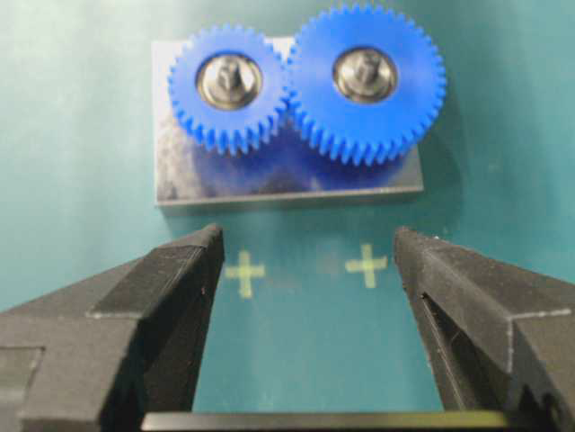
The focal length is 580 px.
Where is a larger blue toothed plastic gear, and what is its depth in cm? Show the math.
Pixel: (352, 130)
Opposite edges: (290, 90), (445, 80)
Size in pixels = √((445 - 290)² + (90 - 80)²) = 155 px
Physical size ≈ 8.0 cm
Depth = focal length × physical size / size in pixels = 580 × 8.0 / 155 = 29.9 cm
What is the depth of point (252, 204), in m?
0.33
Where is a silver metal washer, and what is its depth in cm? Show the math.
Pixel: (228, 81)
Opposite edges: (196, 82), (261, 82)
Size in pixels = 261 - 196 = 65 px
Physical size ≈ 3.3 cm
Depth = focal length × physical size / size in pixels = 580 × 3.3 / 65 = 29.4 cm
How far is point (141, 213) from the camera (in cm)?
33.6
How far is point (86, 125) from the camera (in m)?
0.35
